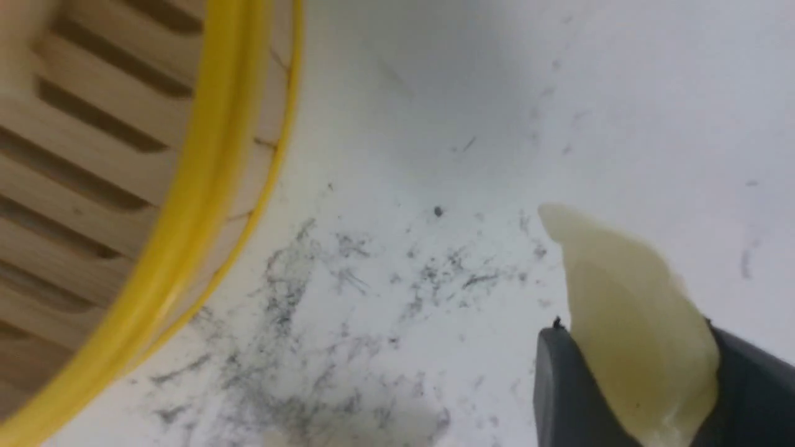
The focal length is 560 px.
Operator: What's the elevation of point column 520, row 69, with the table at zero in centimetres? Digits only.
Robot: 0.0
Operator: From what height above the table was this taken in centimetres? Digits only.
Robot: 17.0
